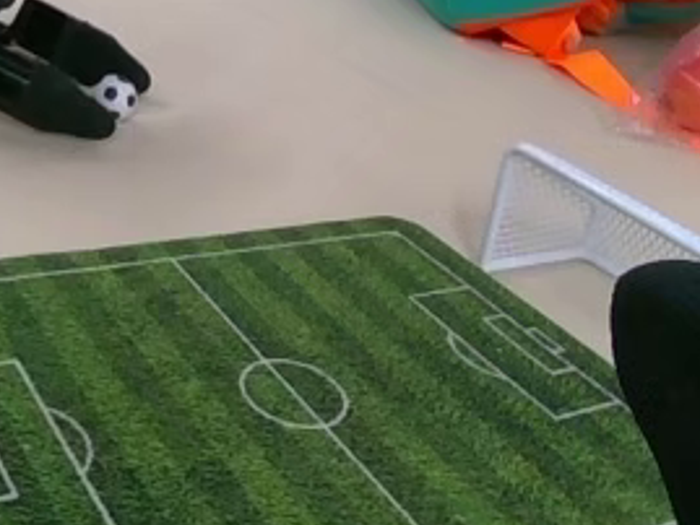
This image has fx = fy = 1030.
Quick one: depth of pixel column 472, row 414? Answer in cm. Maybe 33.0 centimetres.
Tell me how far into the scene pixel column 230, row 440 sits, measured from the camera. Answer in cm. Close to 29.3 centimetres.
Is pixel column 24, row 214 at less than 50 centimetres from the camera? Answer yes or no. yes
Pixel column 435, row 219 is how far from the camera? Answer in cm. 46.4 centimetres from the camera.
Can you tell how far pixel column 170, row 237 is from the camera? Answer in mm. 398 millimetres from the camera.
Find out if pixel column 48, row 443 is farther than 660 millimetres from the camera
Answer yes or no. no
